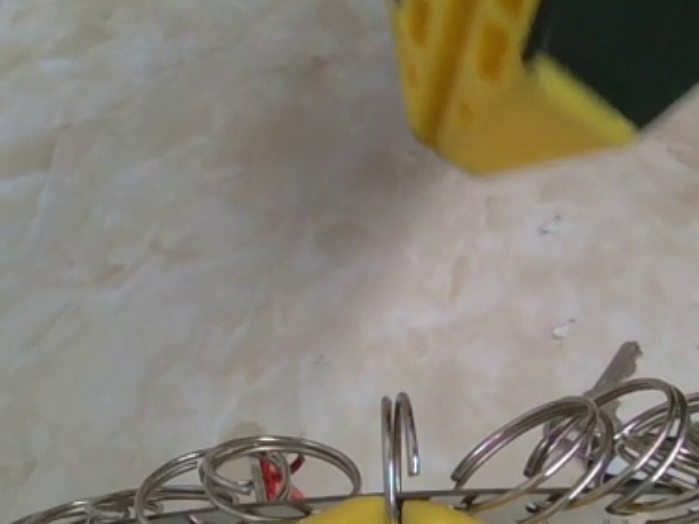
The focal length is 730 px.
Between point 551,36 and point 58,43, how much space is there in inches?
13.68

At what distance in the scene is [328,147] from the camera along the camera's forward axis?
1.135 ft

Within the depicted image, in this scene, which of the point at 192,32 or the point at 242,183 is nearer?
the point at 242,183

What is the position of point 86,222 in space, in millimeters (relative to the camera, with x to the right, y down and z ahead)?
(-115, -17, 328)

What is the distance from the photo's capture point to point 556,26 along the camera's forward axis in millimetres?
130

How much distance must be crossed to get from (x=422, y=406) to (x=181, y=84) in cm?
21.6

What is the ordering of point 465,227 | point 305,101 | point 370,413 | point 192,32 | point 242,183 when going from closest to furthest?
point 370,413 → point 465,227 → point 242,183 → point 305,101 → point 192,32

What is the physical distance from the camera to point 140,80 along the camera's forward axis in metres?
0.384

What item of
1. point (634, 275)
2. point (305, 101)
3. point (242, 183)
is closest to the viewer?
point (634, 275)

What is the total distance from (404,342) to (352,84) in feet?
0.502

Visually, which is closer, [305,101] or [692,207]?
[692,207]

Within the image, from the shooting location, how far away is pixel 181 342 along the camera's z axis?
287mm

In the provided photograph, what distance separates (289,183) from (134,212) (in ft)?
0.227

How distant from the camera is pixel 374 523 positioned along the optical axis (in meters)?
0.083

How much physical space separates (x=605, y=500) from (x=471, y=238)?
0.686ft

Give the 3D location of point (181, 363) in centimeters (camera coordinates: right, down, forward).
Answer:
(-6.4, 3.9, 28.2)

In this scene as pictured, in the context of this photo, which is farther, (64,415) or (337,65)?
(337,65)

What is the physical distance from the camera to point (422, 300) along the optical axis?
291mm

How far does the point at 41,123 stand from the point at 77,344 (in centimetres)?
13.5

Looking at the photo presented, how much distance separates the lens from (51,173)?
348 mm

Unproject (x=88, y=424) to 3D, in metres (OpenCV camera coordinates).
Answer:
(-0.094, 0.059, 0.269)

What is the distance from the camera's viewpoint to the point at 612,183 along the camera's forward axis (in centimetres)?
32.1

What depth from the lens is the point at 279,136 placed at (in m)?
0.353
